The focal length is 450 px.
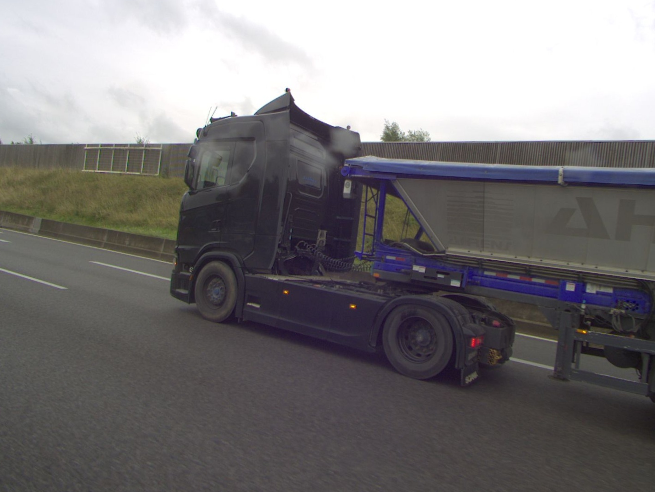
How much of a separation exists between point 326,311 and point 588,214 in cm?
358

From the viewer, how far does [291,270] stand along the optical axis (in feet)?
22.9

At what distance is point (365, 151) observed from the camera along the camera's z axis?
888cm

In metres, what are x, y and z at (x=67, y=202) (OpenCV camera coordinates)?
(-18.66, -3.04, 33.29)

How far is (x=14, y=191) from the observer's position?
127 feet

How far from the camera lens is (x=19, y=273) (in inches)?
418

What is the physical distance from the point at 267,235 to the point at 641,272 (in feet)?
16.7

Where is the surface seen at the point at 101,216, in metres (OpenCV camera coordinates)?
(-14.21, -1.80, 29.08)

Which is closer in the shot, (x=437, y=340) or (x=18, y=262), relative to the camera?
(x=437, y=340)

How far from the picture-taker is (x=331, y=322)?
6.55 m

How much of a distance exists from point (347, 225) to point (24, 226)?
27189 mm

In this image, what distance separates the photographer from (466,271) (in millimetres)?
6191

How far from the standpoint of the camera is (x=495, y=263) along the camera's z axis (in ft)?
19.4

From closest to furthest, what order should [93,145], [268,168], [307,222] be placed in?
1. [307,222]
2. [268,168]
3. [93,145]

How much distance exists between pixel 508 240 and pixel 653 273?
158cm

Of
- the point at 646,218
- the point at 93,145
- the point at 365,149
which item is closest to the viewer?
the point at 646,218

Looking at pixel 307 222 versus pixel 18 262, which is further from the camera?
pixel 18 262

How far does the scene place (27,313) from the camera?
21.8 feet

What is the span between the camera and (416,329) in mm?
6031

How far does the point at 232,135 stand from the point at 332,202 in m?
2.36

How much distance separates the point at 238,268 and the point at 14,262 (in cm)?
860

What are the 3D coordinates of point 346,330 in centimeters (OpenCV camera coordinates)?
(27, 115, 640)

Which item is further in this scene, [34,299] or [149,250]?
[149,250]
